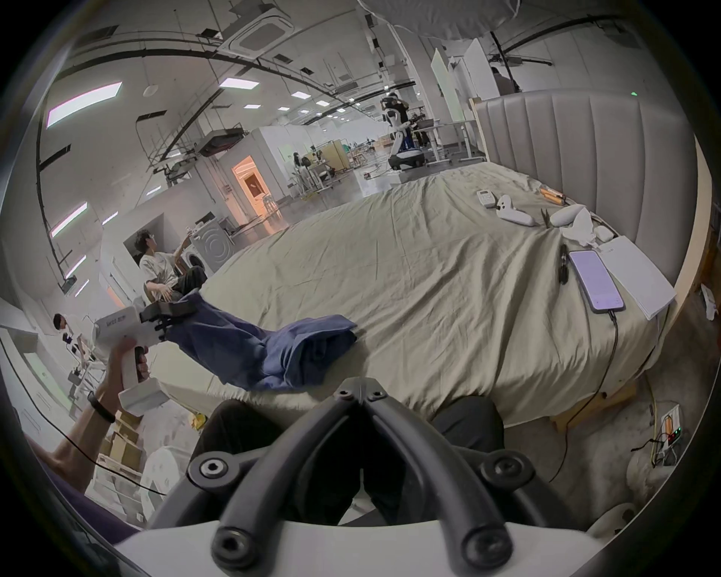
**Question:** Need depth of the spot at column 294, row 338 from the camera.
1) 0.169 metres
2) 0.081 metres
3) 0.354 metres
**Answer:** 3

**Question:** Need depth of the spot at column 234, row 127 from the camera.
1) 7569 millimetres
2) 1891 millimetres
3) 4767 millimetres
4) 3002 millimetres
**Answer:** 3

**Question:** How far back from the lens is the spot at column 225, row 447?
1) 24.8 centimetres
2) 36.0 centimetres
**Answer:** 1

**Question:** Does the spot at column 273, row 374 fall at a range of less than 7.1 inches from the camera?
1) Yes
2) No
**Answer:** 2

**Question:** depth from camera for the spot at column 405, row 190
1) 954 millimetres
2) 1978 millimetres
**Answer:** 1

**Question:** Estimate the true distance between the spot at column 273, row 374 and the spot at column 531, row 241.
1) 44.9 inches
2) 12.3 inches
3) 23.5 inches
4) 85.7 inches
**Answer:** 3

